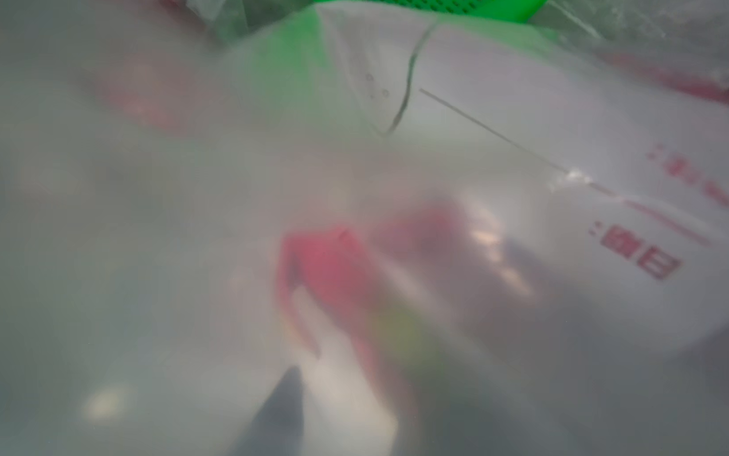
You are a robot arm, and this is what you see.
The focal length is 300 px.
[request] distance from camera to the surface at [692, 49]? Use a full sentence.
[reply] The distance from the camera to the surface at [692, 49] is 7.3 inches.
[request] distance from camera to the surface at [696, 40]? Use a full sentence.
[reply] The distance from the camera to the surface at [696, 40] is 7.4 inches.
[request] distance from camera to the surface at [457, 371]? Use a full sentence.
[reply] The distance from the camera to the surface at [457, 371] is 6.9 inches.
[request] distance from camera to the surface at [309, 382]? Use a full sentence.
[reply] The distance from the camera to the surface at [309, 382] is 7.4 inches.
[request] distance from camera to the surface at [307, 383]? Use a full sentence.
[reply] The distance from the camera to the surface at [307, 383] is 7.4 inches.
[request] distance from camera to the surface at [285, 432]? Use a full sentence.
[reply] The distance from the camera to the surface at [285, 432] is 3.0 inches.
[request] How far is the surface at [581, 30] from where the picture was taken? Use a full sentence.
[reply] Measured from the camera, the surface at [581, 30] is 8.1 inches away.
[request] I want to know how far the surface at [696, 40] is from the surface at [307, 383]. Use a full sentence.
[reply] The surface at [307, 383] lies at a distance from the surface at [696, 40] of about 12.6 inches.
